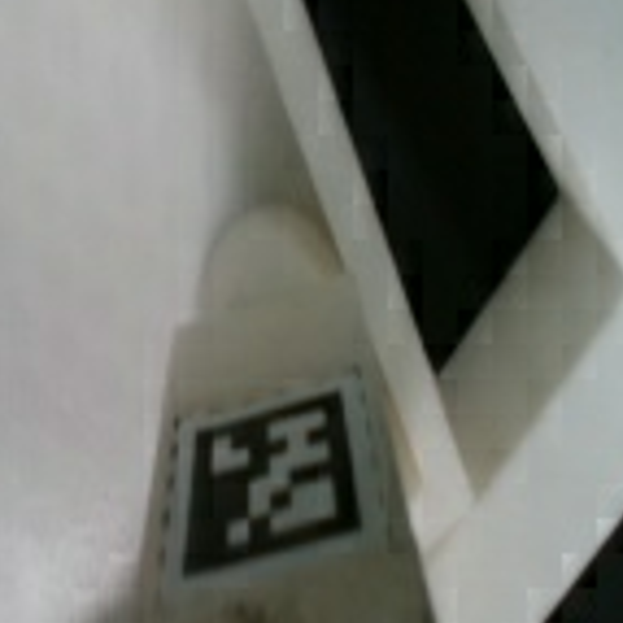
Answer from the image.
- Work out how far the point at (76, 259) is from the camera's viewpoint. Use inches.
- 5.4 in
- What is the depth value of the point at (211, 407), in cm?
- 10.1 cm
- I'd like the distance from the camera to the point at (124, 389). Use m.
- 0.145 m
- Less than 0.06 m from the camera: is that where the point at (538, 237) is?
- no
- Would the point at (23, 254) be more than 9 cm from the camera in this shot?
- yes
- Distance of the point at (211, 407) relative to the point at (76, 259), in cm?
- 5.2 cm
